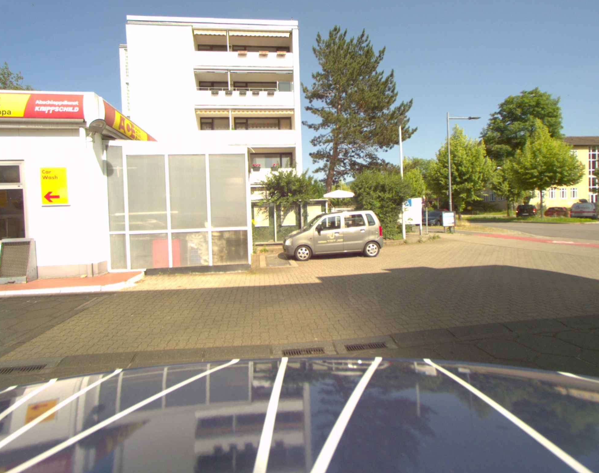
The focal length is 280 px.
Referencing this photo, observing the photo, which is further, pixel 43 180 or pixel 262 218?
pixel 262 218

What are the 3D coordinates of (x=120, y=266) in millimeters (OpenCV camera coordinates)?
(-4727, 779, 7114)

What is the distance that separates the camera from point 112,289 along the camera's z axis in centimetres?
595

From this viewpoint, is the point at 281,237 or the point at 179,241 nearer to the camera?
the point at 179,241

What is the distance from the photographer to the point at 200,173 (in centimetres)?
706

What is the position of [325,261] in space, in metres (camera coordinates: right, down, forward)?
(0.87, 0.86, 10.04)

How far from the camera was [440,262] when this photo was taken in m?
8.89

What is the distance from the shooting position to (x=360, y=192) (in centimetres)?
1208

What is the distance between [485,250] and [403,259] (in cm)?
332

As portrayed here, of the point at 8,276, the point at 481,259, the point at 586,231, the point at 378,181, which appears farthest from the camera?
the point at 586,231

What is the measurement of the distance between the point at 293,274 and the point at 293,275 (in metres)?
0.07

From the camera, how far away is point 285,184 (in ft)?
37.2

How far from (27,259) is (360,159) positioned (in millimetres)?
22302

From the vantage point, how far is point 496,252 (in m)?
10.2

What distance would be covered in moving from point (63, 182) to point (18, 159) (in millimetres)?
1085

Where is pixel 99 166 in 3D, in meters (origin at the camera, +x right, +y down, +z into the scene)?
(-5.05, -1.77, 6.61)

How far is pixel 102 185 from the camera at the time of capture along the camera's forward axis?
670 cm

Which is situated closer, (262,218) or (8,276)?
(8,276)

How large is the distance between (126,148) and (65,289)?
141 inches

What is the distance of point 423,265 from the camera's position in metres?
8.46

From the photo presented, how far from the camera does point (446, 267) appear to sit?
7901 millimetres

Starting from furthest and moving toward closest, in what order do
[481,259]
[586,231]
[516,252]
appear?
[586,231]
[516,252]
[481,259]

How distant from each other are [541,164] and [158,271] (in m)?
30.2
